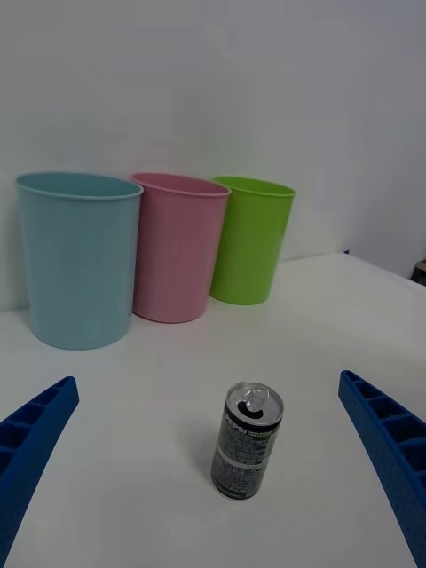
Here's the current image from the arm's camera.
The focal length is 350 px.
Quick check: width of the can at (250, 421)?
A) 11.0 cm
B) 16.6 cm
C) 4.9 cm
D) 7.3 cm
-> C) 4.9 cm
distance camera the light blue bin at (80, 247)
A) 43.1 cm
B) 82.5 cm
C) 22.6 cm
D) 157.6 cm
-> A) 43.1 cm
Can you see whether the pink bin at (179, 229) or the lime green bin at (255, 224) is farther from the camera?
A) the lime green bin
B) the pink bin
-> A) the lime green bin
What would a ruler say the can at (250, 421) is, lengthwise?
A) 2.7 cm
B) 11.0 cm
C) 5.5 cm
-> B) 11.0 cm
